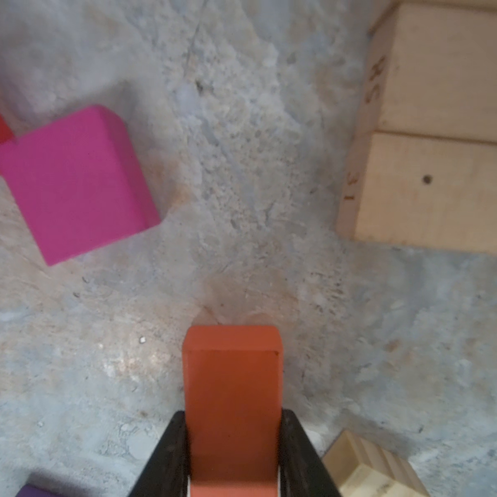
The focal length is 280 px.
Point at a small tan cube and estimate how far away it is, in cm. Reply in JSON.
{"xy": [368, 471], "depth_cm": 9.0}
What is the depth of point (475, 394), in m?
0.099
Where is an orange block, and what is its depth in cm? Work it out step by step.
Position in the image: (232, 358)
Edge pixels: (185, 411), (281, 411)
Apparent size = 281 - 185 = 96 px
Actual size ≈ 2.8 cm
Depth = focal length * actual size / apparent size = 280 * 2.8 / 96 = 8.2 cm
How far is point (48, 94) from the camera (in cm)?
7.9
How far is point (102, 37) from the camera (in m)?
0.075
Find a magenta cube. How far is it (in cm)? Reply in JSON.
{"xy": [70, 170], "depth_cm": 6.9}
